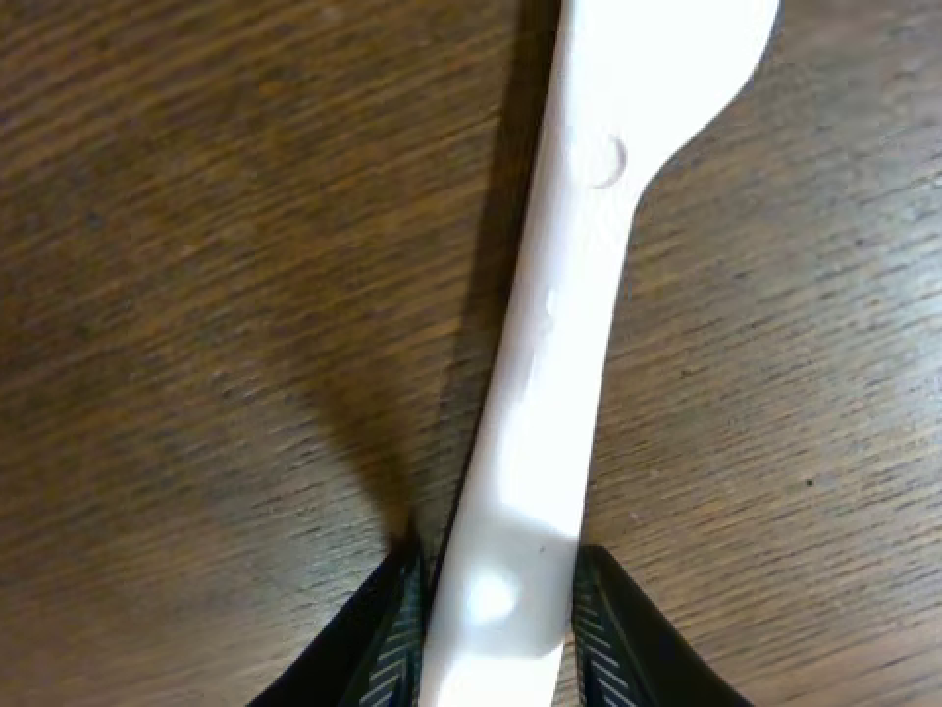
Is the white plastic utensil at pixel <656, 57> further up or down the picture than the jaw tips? up
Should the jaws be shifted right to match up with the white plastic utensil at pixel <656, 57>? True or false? true
